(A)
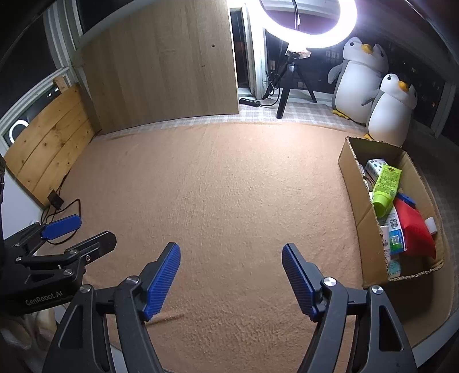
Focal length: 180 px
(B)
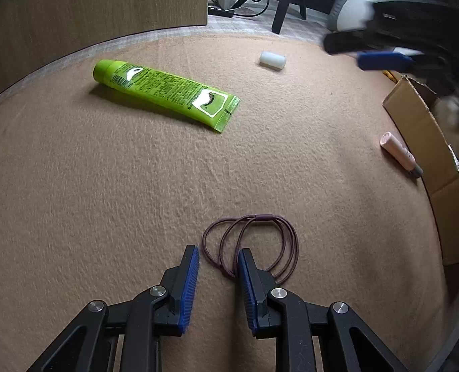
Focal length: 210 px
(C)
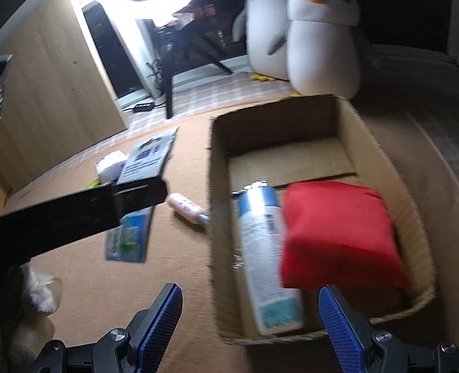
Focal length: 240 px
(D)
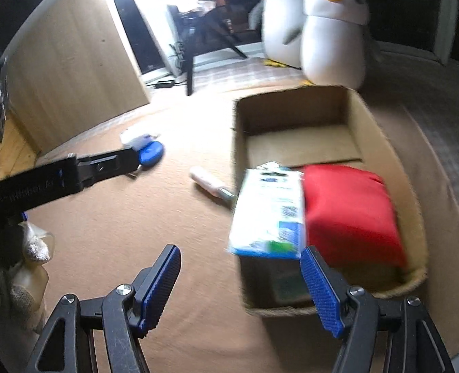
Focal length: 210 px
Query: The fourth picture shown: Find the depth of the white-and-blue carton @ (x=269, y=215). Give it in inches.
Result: The distance between the lens and the white-and-blue carton @ (x=269, y=215) is 6.7 inches.
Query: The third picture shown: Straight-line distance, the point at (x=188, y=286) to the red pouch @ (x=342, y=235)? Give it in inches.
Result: Measured point to point, the point at (x=188, y=286) and the red pouch @ (x=342, y=235) are 6.4 inches apart.
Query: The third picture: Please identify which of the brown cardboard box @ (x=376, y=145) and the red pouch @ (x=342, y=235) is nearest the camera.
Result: Weighing the brown cardboard box @ (x=376, y=145) against the red pouch @ (x=342, y=235) for camera distance, the nearer is the red pouch.
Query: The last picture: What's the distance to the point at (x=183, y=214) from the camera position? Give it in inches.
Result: Along the camera's viewing axis, the point at (x=183, y=214) is 10.6 inches out.
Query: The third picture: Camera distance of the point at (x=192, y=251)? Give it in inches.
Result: Along the camera's viewing axis, the point at (x=192, y=251) is 10.2 inches out.
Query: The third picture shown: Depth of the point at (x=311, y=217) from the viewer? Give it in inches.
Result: The camera sees the point at (x=311, y=217) at a depth of 7.1 inches.
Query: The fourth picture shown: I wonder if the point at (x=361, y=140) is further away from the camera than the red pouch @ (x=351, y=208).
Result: Yes.
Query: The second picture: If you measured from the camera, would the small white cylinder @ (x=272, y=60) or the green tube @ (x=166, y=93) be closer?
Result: Of the small white cylinder @ (x=272, y=60) and the green tube @ (x=166, y=93), the one in front from the camera's view is the green tube.
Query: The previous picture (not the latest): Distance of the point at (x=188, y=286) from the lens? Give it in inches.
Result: In camera coordinates, the point at (x=188, y=286) has a depth of 9.2 inches.
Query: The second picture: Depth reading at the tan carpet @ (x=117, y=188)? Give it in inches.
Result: The tan carpet @ (x=117, y=188) is at a depth of 5.3 inches.
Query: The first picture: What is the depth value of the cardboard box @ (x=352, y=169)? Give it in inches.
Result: The range from the camera to the cardboard box @ (x=352, y=169) is 9.6 inches.
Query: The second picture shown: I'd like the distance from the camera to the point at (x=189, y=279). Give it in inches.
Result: From where the picture was taken, the point at (x=189, y=279) is about 3.5 inches away.
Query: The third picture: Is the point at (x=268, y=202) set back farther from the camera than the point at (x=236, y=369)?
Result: Yes.
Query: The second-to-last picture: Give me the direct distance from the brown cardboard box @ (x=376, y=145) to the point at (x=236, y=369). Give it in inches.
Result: The estimated distance from the point at (x=236, y=369) to the brown cardboard box @ (x=376, y=145) is 10.0 inches.
